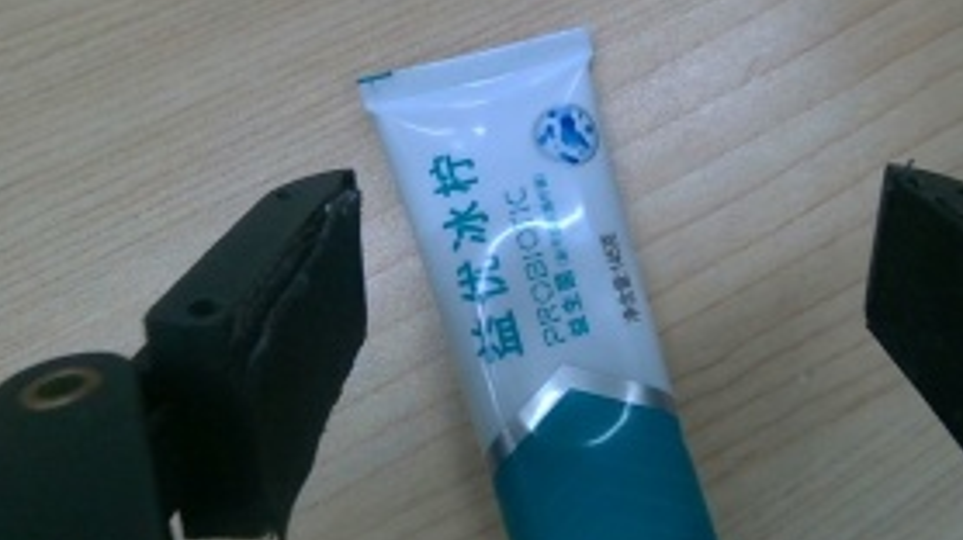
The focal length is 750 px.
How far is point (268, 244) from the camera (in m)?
0.078
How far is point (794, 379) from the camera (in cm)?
14.4
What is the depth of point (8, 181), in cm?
16.0
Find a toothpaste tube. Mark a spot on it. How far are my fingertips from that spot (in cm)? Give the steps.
Where the fingertips would meet: pixel (604, 223), depth ≈ 11.4 cm
Toothpaste tube: pixel (486, 112), depth ≈ 14.2 cm
Ahead = object depth - fingertip depth = 14.2 - 11.4 = 2.8 cm
Right of the fingertips ≈ -2.0 cm
Down from the fingertips ≈ -1.9 cm
Total distance = sqrt(ahead^2 + right^2 + down^2) = sqrt(2.8^2 + (-2.0)^2 + (-1.9)^2) = 3.9 cm
